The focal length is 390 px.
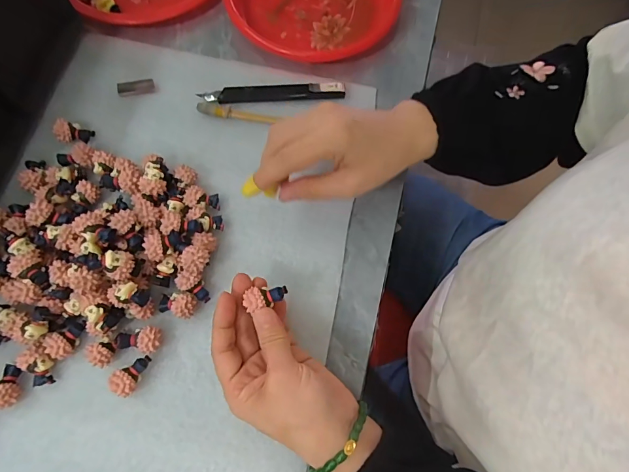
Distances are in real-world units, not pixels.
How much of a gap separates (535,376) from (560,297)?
49 mm

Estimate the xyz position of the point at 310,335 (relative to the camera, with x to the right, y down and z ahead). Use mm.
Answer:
(-3, 81, 315)

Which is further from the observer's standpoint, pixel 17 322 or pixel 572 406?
pixel 17 322

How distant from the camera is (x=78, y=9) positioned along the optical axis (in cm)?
38.9

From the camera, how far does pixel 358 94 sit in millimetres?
387

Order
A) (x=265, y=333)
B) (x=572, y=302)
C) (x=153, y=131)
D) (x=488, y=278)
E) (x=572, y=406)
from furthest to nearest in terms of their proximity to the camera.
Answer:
(x=153, y=131) → (x=488, y=278) → (x=265, y=333) → (x=572, y=302) → (x=572, y=406)

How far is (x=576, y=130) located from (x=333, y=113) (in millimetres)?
212

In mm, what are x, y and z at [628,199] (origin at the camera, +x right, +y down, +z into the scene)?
(171, -20, 210)

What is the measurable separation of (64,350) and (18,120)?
0.698ft

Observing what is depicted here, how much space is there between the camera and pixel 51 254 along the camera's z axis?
0.304 metres

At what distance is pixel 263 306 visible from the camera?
270 mm

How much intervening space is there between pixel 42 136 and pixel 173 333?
0.727 feet

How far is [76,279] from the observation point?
10.68 inches

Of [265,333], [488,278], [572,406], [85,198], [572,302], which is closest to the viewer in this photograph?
[572,406]

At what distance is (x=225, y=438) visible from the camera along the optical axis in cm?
28.5

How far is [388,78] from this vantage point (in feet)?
1.329

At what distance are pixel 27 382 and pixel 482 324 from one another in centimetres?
34.7

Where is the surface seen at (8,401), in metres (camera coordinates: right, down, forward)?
(-0.220, 0.119, 0.278)

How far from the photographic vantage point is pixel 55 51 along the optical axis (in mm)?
366

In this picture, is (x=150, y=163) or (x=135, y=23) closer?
(x=150, y=163)

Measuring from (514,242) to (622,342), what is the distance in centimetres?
9.2

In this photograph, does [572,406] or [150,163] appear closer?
[572,406]

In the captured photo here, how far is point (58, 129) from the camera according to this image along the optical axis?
34.1cm
